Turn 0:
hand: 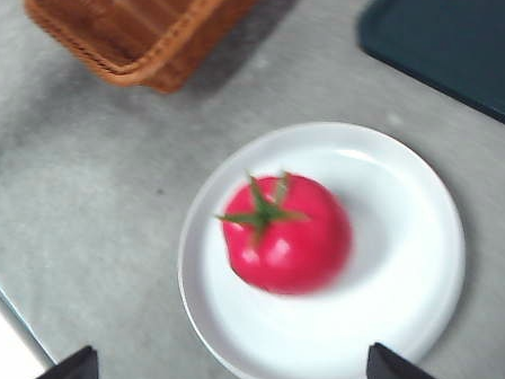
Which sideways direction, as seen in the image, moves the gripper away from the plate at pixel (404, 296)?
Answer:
left
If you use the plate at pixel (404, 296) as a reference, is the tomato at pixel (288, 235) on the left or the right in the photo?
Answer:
left
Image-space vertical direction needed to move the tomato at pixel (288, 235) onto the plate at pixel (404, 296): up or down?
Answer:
down
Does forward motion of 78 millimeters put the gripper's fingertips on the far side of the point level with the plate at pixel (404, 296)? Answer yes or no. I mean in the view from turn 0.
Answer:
no
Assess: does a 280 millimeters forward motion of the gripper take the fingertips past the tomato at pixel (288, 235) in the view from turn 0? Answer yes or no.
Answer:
yes
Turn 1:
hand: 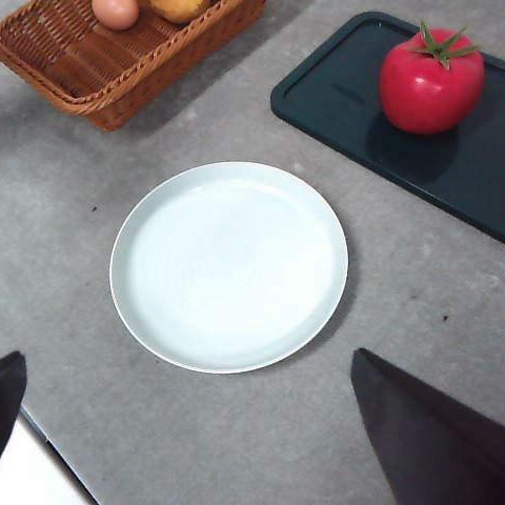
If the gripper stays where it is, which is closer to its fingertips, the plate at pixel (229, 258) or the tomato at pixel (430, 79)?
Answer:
plate
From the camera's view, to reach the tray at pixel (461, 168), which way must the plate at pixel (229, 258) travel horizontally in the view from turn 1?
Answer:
right
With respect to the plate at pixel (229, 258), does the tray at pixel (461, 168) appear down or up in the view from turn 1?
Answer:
up
